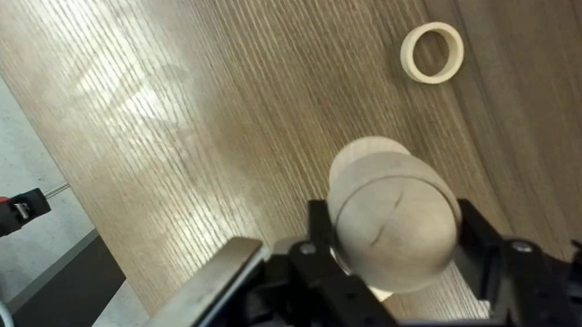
What is the distance between the camera and the surface at (x=155, y=55)? I need it in meters.
0.305

Relative to the camera, is the surface at (x=322, y=245) nearer than the surface at (x=199, y=77)? Write 1 for yes and 0 for no.
1

Next: the surface at (x=28, y=201) or the surface at (x=542, y=292), which is closer to the camera?
surface at (x=542, y=292)

